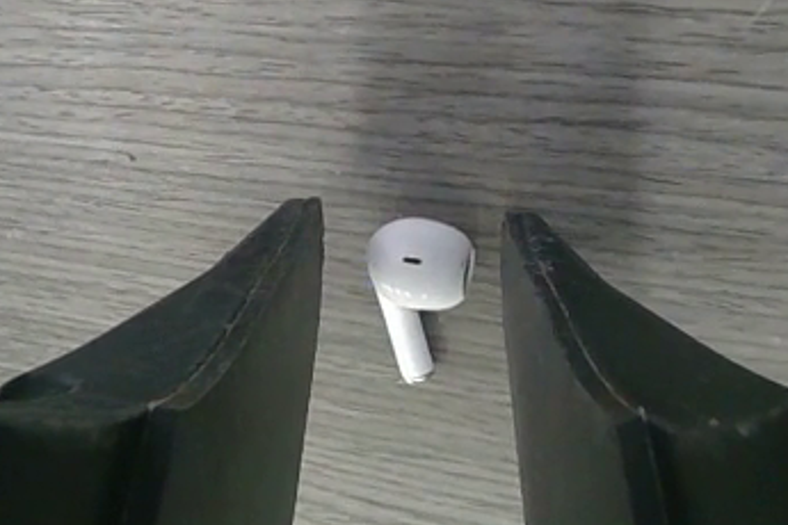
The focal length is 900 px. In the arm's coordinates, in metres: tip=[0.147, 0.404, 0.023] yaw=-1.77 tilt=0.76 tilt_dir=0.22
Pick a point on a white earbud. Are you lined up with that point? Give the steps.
White earbud: pixel (419, 259)
Going straight down, the gripper lands at: (412, 238)
Gap right in the image ≈ 0.002 m
Gap up in the image ≈ -0.004 m
Image right, in the arm's axes = (cos(yaw), sin(yaw)) = (cos(-1.77), sin(-1.77)) = (-0.198, -0.980)
Image up, in the arm's axes = (-sin(yaw), cos(yaw)) = (0.980, -0.198)
Move = gap right × image right + gap up × image up = 0.002 × (-0.198, -0.980) + (-0.004) × (0.980, -0.198) = (-0.004, -0.001) m
Goal = tip + move = (0.147, 0.404) + (-0.004, -0.001) = (0.143, 0.403) m
Distance to move = √((-0.004)² + (-0.001)²) = 0.004 m
Lined up (within 0.02 m)? 0.004 < 0.02, so yes
